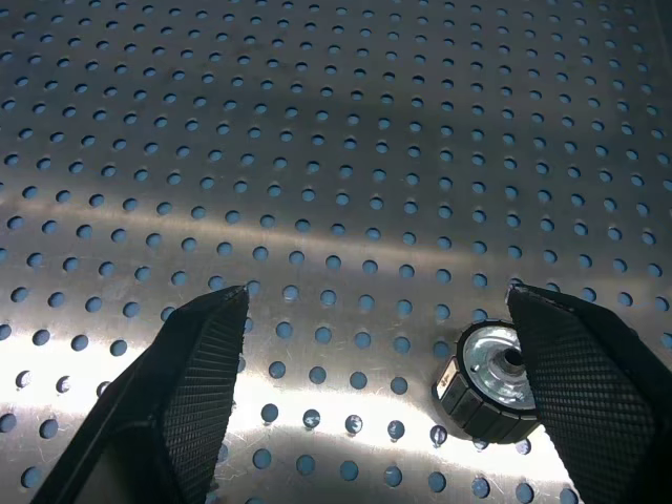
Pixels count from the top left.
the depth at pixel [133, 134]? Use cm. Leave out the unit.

24.4

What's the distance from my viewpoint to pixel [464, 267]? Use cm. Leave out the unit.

21.8

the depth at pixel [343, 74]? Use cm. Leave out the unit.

27.0

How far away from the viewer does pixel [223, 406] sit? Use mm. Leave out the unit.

83

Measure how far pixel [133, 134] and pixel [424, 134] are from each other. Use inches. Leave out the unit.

6.8

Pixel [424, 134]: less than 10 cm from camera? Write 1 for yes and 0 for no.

0

